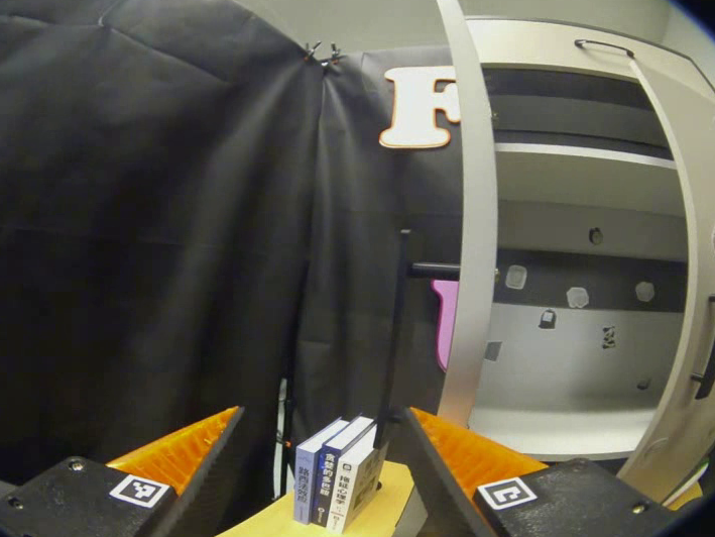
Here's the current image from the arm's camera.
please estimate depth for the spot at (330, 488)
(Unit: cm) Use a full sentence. The camera is separated from the spot at (330, 488) by 45 centimeters.
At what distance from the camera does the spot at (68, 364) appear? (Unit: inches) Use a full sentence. From where the picture was taken, the spot at (68, 364) is about 11 inches away.
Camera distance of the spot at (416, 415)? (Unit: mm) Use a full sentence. The spot at (416, 415) sits 134 millimeters from the camera.
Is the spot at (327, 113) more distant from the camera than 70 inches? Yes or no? no
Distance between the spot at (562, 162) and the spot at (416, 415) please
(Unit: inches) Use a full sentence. From the spot at (562, 162) to the spot at (416, 415) it is 17 inches.
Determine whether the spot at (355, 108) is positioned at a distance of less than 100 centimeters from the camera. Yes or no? yes
